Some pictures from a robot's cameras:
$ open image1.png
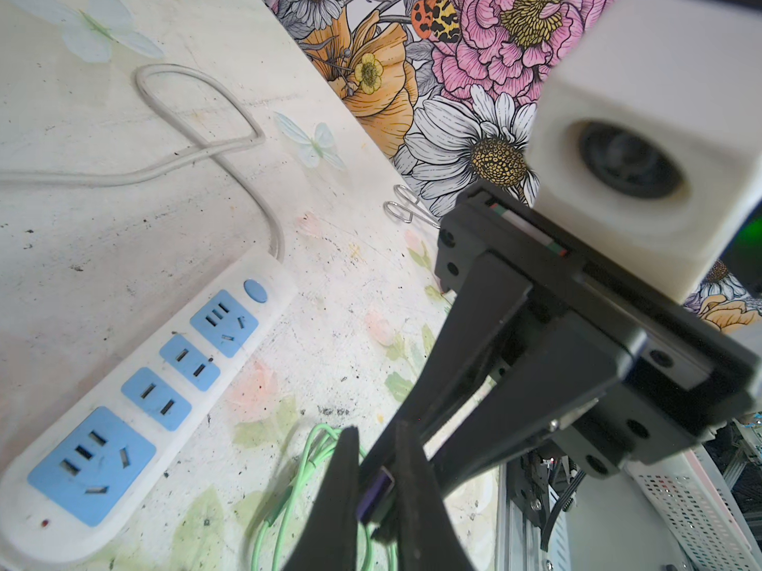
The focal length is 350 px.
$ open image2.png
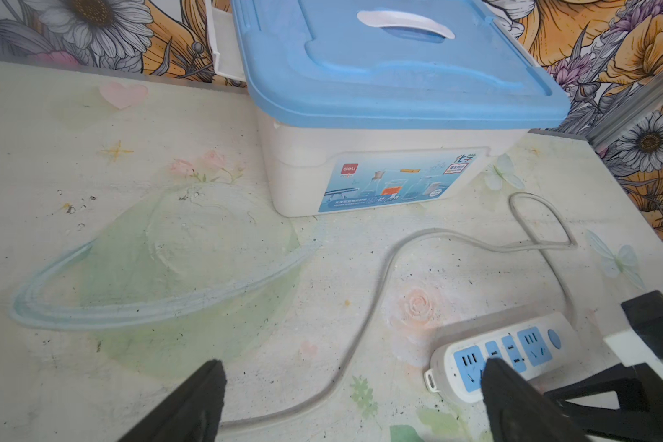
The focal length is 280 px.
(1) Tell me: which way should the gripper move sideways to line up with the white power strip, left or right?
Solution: right
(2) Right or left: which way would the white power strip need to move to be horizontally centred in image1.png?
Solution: right
